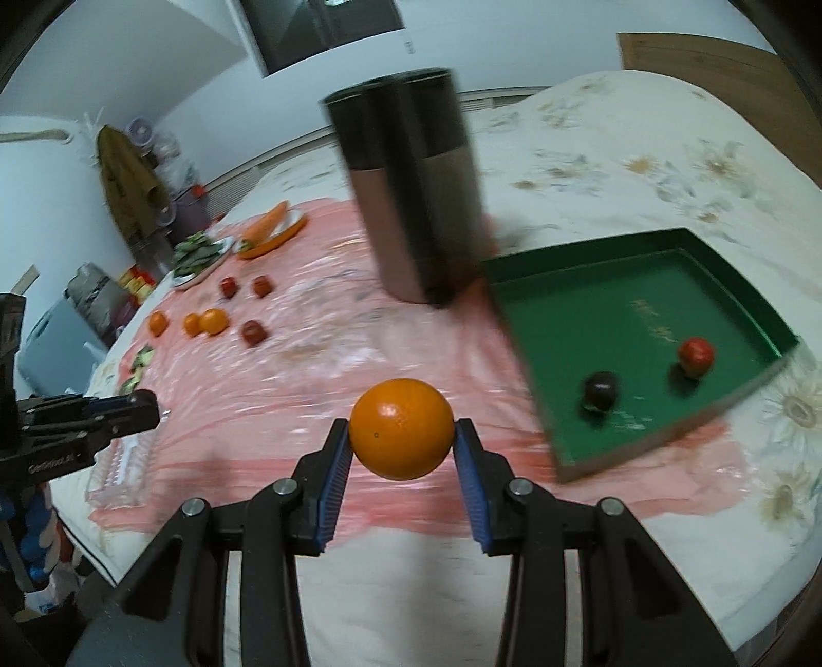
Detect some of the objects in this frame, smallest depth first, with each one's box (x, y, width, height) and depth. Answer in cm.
1. dark round fruit: [583, 371, 36, 42], 17.9 cm
2. tall black cylinder: [324, 69, 166, 238], 21.0 cm
3. green tray: [484, 229, 313, 252], 24.9 cm
4. pink plastic sheet: [91, 200, 655, 338], 31.5 cm
5. red tomato: [241, 320, 27, 27], 33.6 cm
6. green leafy vegetable: [130, 345, 25, 28], 41.5 cm
7. red tomato: [252, 276, 22, 22], 42.1 cm
8. small orange fruit: [148, 311, 21, 26], 45.6 cm
9. red tomato: [220, 277, 18, 22], 46.0 cm
10. green leafy vegetable: [173, 232, 48, 45], 55.4 cm
11. orange carrot: [238, 201, 51, 51], 55.5 cm
12. white plate: [172, 236, 62, 55], 57.0 cm
13. white plate: [233, 208, 71, 45], 62.4 cm

